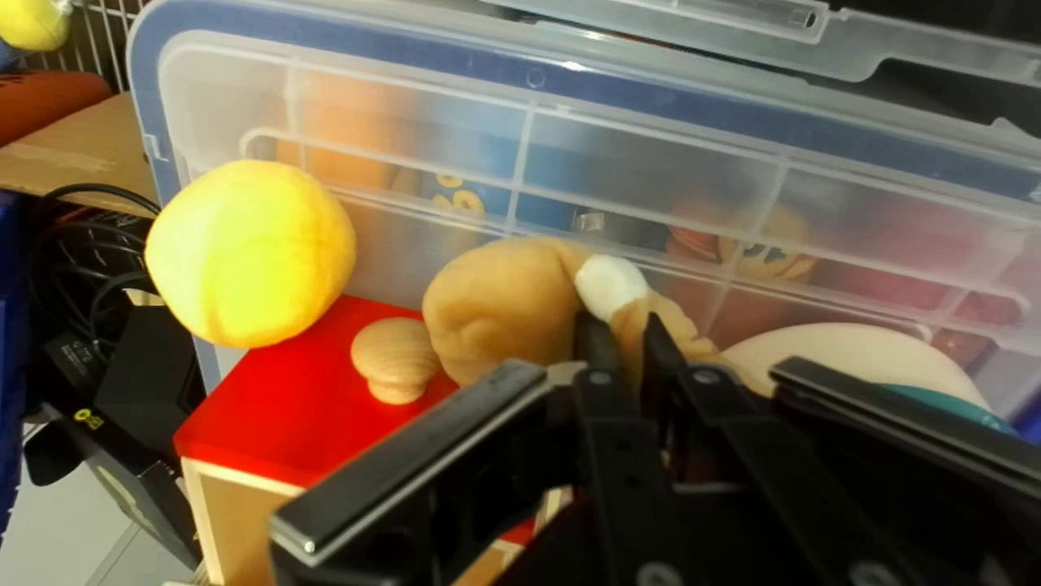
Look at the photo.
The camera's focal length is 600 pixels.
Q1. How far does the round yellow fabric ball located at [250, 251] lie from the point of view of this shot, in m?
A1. roughly 0.187 m

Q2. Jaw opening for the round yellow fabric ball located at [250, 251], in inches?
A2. roughly 2.5 in

